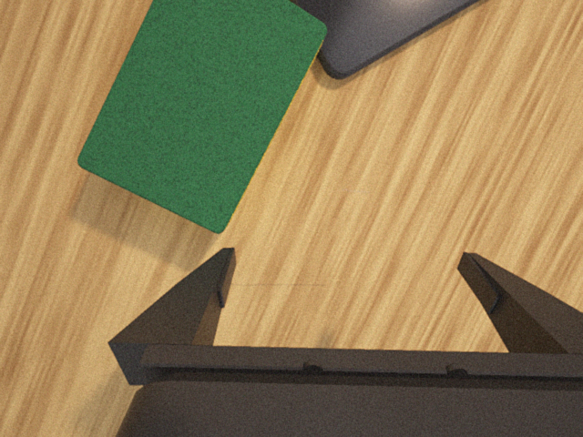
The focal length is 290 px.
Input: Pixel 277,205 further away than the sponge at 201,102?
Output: Yes
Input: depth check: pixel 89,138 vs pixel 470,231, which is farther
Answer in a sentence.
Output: Pixel 470,231 is deeper.
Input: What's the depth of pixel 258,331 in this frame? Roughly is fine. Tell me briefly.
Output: About 7 inches.
